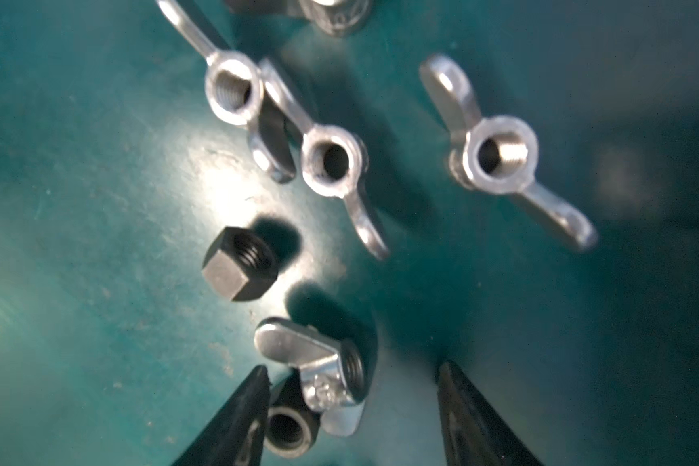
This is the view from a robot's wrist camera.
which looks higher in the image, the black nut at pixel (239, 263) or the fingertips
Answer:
In the image, the black nut at pixel (239, 263) appears higher than the fingertips.
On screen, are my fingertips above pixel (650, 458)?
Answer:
Yes.
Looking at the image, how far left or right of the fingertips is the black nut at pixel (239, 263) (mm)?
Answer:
For the black nut at pixel (239, 263): 31 mm to the left.
